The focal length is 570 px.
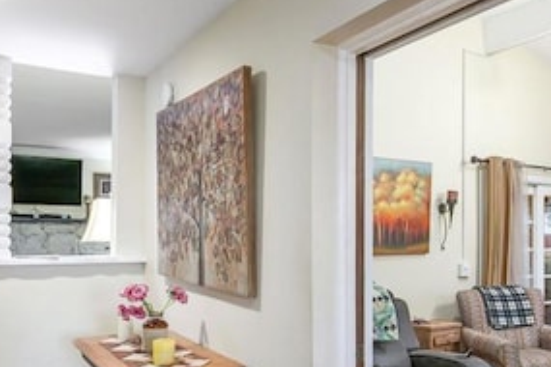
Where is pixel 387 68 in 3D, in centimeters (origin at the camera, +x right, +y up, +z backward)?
(90, 89, -452)

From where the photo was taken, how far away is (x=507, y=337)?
13.9 ft

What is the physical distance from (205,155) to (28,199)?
6301 mm

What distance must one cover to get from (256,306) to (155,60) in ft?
6.16

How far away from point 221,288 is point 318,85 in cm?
110

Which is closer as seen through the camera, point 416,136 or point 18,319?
point 18,319

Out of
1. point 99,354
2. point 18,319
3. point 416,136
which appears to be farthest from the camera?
point 416,136

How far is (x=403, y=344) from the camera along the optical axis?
367 cm

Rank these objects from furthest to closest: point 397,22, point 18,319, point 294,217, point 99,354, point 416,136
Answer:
point 416,136 → point 18,319 → point 99,354 → point 294,217 → point 397,22

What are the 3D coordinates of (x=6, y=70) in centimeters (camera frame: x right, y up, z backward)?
(-155, 64, -381)

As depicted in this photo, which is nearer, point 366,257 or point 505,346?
point 366,257

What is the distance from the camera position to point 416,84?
4.68 metres

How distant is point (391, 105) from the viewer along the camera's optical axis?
4.53 metres

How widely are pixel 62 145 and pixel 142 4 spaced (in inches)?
237

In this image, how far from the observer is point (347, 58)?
79.1 inches

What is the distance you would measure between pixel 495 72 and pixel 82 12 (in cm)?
365

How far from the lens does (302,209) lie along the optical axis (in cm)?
207

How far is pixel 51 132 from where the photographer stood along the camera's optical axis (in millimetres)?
7342

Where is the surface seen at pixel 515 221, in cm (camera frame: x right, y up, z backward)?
(215, -33, -484)

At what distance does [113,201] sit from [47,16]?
1.35 m

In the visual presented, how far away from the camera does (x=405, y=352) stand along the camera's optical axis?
142 inches

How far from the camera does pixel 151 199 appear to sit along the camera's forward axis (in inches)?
152

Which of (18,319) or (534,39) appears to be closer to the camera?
(18,319)
